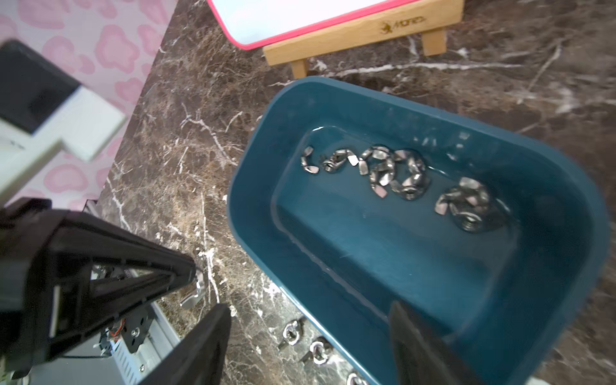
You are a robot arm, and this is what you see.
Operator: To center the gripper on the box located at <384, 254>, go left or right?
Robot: right
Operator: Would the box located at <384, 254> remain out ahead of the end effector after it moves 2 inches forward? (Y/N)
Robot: Y
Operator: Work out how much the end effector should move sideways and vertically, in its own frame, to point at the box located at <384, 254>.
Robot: right by 2.9 inches, down by 2.0 inches
